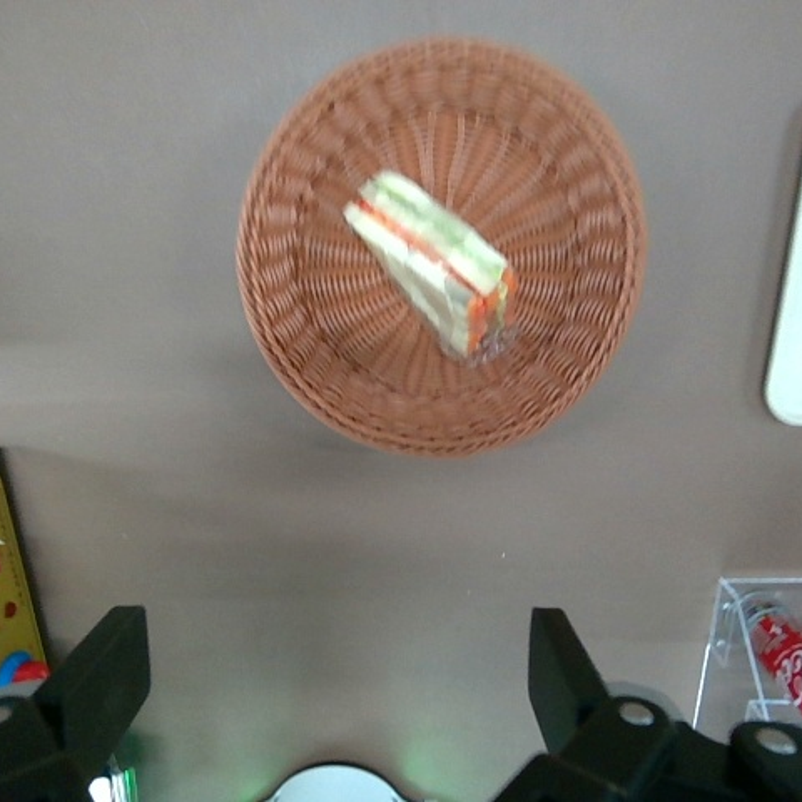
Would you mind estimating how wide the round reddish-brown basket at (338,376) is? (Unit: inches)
11.4 inches
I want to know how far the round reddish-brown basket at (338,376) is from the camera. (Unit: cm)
52.0 centimetres
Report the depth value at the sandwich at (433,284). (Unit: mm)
413 millimetres
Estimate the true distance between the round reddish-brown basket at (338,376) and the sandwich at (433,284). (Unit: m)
0.138 metres
